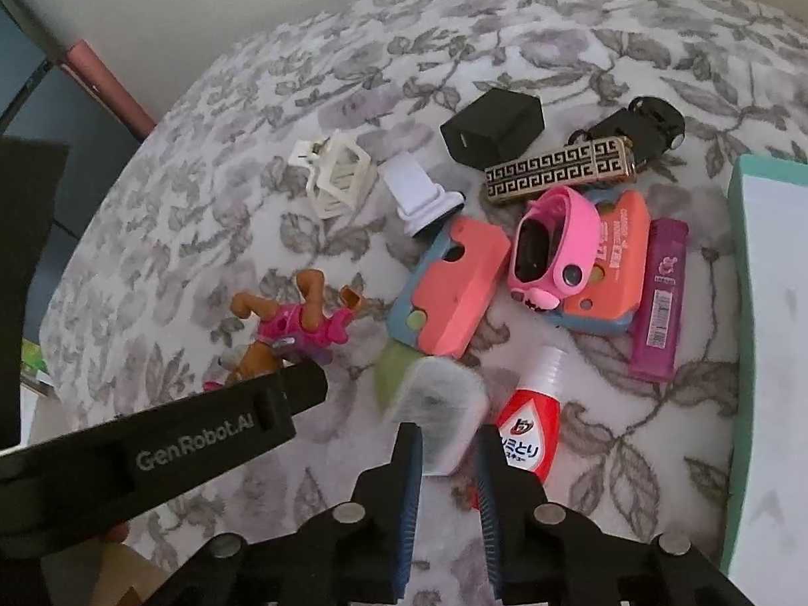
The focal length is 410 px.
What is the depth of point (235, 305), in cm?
16.8
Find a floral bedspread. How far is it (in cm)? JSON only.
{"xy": [208, 217], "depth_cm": 32.4}
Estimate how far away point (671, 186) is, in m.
0.188
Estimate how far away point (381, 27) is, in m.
0.381
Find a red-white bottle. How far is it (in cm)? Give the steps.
Pixel: (527, 421)
Opposite edges: (501, 410), (559, 414)
Size in the image = √((559 − 501)² + (414 − 410)²) = 58 px
Actual size ≈ 2.3 cm
Depth = focal length × actual size / size in the image = 410 × 2.3 / 58 = 16.3 cm
